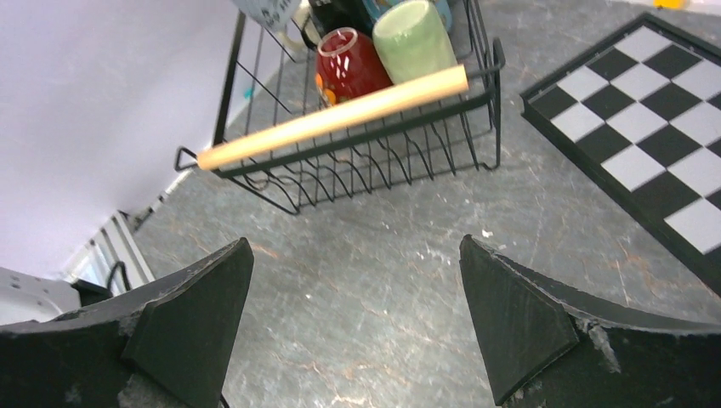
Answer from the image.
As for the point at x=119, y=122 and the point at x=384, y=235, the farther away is the point at x=119, y=122.
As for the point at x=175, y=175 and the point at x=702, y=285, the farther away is the point at x=175, y=175.
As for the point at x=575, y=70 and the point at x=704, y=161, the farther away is the point at x=575, y=70.
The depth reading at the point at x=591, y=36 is 46 cm.
